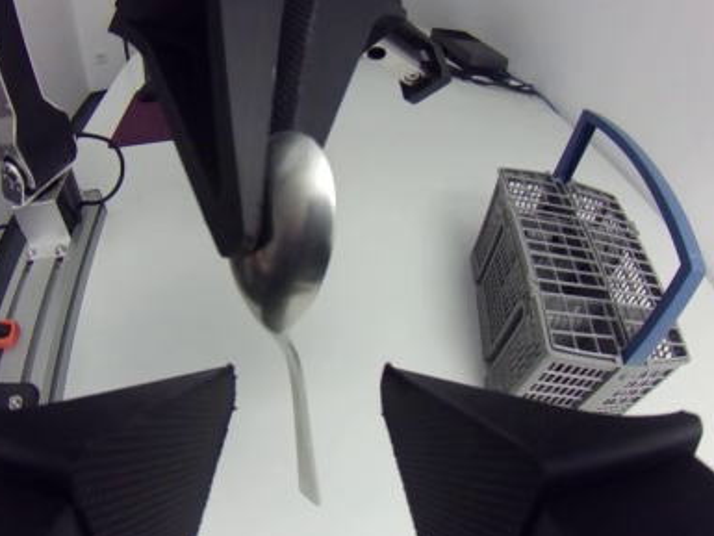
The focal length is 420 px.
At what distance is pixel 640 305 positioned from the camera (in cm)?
30.1

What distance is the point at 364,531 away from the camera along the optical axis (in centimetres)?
26.8

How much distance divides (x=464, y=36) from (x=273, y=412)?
1.13 meters

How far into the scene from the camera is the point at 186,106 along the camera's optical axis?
0.09 m

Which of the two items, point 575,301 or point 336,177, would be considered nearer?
point 575,301

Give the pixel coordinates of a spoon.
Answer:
(288, 238)

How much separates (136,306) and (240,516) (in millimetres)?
232

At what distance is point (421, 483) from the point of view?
3.52 inches

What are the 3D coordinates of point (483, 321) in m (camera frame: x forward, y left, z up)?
(0.406, -0.126, -0.053)

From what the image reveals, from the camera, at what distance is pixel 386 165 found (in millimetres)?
598

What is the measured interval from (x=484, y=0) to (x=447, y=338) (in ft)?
3.63

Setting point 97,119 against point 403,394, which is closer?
point 403,394

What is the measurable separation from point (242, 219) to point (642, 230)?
2.311 feet

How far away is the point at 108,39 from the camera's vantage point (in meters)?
2.08

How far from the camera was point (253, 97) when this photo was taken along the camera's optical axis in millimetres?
78

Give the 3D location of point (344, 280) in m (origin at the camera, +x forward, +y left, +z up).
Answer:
(0.436, 0.013, -0.013)

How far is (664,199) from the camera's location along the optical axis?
22.7 cm

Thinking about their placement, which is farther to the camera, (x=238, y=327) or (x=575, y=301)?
(x=238, y=327)
